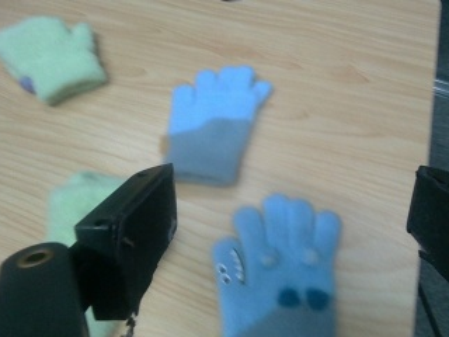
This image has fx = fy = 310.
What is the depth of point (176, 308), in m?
0.195
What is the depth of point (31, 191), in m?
0.236
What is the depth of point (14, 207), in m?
0.229
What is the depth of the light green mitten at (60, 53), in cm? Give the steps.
Physical span ≈ 8.3 cm
Opposite edges: (10, 74), (93, 40)
Span in the image = √((93 − 10)² + (74 − 40)²) = 90 px
Depth = focal length × physical span / span in the image = 310 × 8.3 / 90 = 28.6 cm
